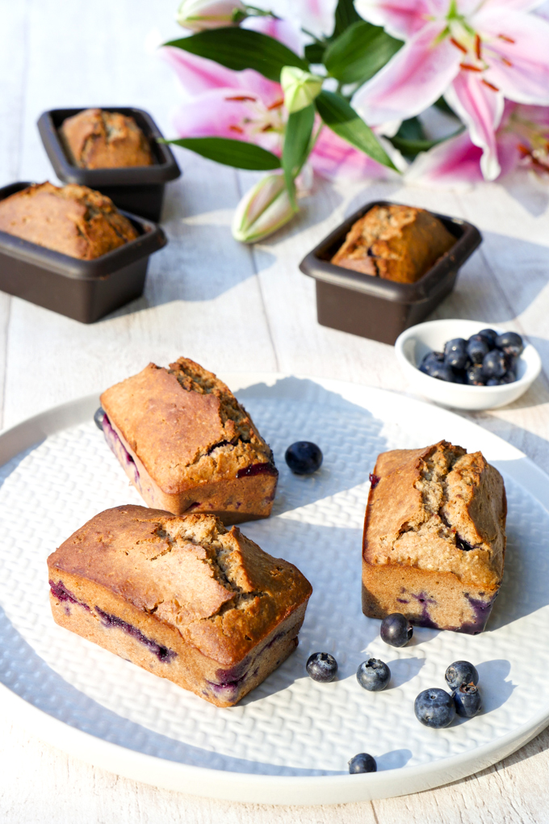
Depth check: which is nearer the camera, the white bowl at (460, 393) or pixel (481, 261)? white bowl at (460, 393)
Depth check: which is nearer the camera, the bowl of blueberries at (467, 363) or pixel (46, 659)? pixel (46, 659)
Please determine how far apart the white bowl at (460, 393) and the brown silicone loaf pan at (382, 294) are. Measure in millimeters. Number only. 69
